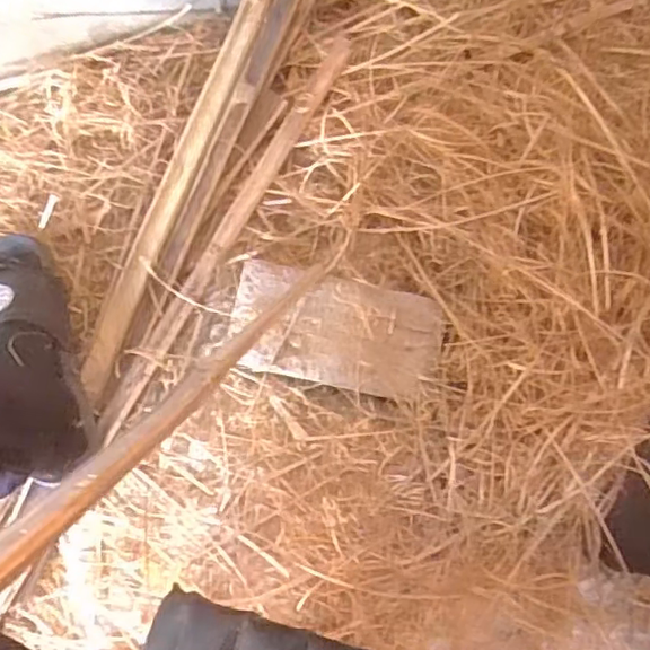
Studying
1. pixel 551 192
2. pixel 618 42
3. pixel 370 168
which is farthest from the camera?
pixel 618 42

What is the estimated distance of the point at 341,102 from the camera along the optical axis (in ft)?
2.46

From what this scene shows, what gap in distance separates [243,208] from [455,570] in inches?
16.47

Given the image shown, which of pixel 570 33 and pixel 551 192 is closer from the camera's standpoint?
pixel 551 192

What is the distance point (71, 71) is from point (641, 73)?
2.048 ft

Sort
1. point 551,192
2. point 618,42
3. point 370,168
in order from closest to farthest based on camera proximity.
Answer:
point 551,192 < point 370,168 < point 618,42

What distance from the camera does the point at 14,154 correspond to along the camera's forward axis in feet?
2.39

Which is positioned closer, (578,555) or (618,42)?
(578,555)

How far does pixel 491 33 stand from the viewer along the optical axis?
0.76 meters

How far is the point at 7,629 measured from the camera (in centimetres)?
68.8

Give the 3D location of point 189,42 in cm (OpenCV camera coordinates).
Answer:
(-15.3, -31.8, 76.2)

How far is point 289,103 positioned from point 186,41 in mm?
140

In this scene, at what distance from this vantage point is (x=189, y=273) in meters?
0.71

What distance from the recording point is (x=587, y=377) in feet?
2.10

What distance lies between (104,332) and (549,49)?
22.82 inches

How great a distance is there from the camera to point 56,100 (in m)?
0.72

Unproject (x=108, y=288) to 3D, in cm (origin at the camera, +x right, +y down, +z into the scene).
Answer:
(-23.0, -3.9, 72.3)

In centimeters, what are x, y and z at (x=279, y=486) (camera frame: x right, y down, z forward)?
(-4.7, 16.6, 69.4)

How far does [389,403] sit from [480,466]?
0.376 ft

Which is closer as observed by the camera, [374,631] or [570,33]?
[374,631]

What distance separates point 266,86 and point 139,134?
150 millimetres

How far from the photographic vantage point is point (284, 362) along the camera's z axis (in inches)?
26.72

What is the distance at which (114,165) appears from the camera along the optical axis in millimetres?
733
